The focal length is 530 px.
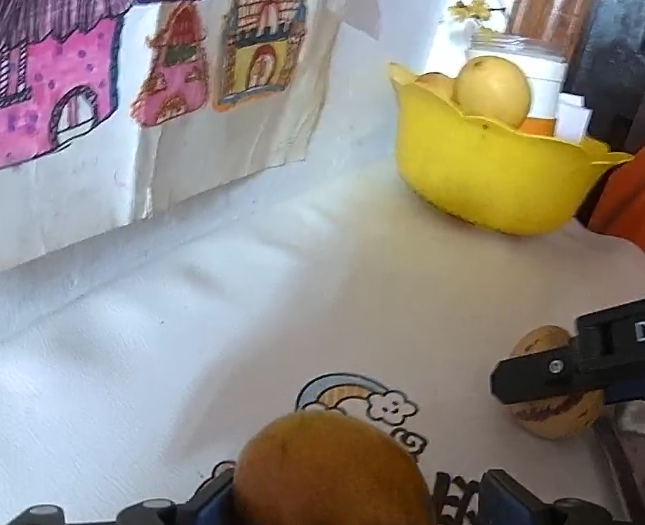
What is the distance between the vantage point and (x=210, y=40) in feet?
0.766

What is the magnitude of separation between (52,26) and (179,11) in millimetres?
63

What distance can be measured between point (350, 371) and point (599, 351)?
11.3cm

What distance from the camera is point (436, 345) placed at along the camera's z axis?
259mm

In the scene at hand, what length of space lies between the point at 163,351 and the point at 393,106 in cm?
35.2

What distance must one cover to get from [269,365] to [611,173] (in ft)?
2.157

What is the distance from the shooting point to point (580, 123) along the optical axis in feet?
1.381

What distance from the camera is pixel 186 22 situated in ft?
0.699

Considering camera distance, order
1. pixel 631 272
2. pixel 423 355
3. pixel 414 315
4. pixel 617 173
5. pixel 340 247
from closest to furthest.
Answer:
pixel 423 355 → pixel 414 315 → pixel 340 247 → pixel 631 272 → pixel 617 173

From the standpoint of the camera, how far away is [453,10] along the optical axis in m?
0.432

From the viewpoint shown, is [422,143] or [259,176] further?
[422,143]

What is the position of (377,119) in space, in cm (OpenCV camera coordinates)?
(4.8, -13.1, 46.2)

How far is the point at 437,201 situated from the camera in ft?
1.332

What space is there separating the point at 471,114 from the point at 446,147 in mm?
40

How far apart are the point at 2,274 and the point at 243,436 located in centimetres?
11.7

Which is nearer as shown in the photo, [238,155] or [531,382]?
[531,382]

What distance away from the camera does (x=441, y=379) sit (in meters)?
0.234

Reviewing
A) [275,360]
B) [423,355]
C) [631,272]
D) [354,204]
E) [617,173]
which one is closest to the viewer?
[275,360]

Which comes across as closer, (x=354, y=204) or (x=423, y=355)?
(x=423, y=355)

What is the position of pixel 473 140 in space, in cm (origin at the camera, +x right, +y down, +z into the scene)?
(10.4, -8.9, 35.4)

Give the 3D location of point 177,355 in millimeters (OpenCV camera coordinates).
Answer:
(-61, 38, 211)

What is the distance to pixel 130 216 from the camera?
0.753 ft

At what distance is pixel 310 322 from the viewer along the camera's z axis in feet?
0.827
